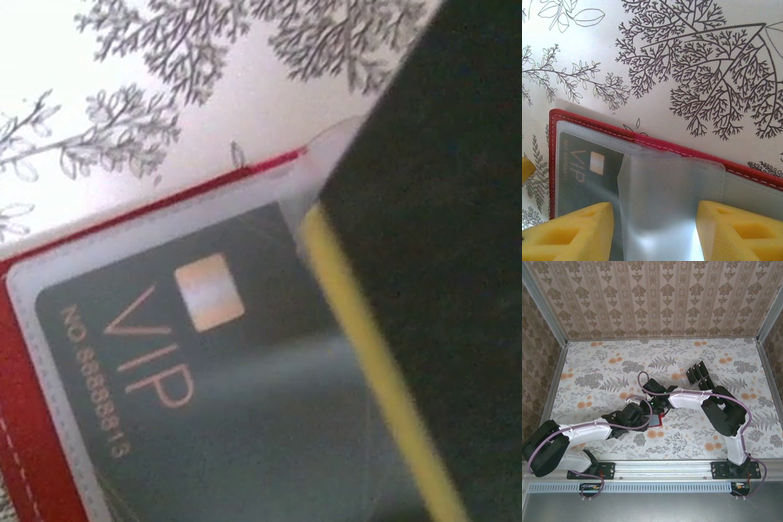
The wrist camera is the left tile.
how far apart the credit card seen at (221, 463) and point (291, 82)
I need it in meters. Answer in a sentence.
The credit card seen at (221, 463) and point (291, 82) are 0.070m apart.
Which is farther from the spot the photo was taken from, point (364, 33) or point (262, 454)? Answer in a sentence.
Between point (364, 33) and point (262, 454), the more distant from the lens is point (364, 33).
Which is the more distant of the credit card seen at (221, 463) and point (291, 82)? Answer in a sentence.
Between point (291, 82) and the credit card seen at (221, 463), the one that lies farther from the camera is point (291, 82).
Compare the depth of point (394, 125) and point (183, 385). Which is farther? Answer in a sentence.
Comparing how far point (394, 125) and point (183, 385) are from the camera, the farther is point (183, 385).
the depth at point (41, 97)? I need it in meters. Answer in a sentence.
Along the camera's viewing axis, point (41, 97) is 0.119m out.
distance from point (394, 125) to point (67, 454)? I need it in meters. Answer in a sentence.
A string stretched from point (394, 125) to point (67, 454) would measure 0.081m.
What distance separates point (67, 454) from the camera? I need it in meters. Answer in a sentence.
The z-distance from the camera to point (67, 454) is 0.100m.
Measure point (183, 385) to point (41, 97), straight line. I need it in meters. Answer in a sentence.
In the real scene, point (183, 385) and point (41, 97) are separated by 0.061m, point to point.
